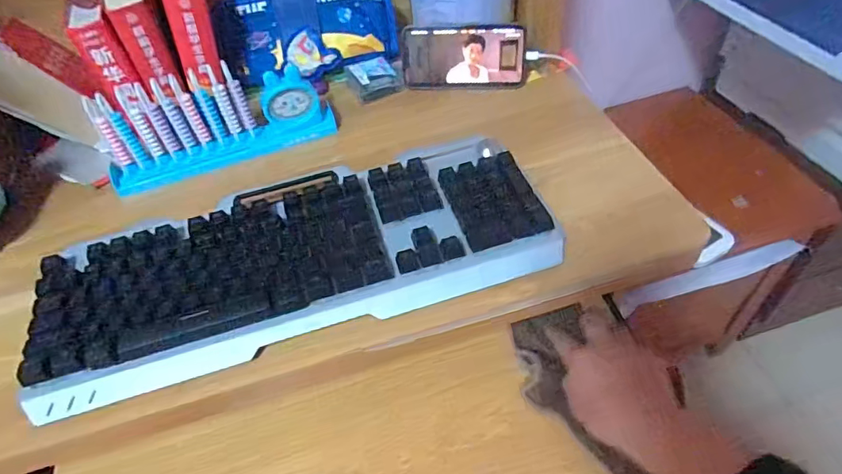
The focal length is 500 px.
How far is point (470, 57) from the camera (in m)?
0.596
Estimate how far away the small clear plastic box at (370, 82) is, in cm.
62.1
